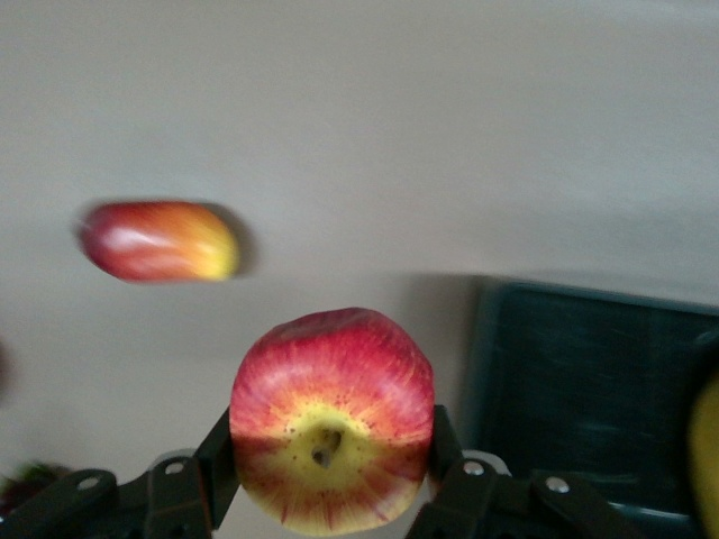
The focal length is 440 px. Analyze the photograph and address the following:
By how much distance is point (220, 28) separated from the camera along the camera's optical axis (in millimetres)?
334

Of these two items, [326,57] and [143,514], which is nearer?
[143,514]

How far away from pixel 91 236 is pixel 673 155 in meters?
0.428

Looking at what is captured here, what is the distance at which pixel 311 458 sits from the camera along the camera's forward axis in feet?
0.436

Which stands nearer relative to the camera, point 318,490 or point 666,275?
point 318,490

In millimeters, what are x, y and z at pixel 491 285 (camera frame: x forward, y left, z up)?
(339, -100, -9)

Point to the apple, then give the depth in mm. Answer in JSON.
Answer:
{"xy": [333, 419], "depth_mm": 131}

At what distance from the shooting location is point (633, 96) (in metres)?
0.310

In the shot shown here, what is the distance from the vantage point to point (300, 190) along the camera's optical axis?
0.345 meters

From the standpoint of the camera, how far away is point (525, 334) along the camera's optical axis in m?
0.339

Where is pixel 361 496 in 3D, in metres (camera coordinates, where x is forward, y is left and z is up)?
(0.132, 0.001, -0.068)

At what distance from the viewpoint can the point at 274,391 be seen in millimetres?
129

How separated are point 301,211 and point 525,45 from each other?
0.206m

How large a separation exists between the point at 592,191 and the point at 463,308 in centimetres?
12.9

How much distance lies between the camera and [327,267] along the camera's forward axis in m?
0.351

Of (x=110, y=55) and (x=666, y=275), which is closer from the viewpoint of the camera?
(x=666, y=275)

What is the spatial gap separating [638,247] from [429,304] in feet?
0.529

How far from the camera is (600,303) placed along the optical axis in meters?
0.329
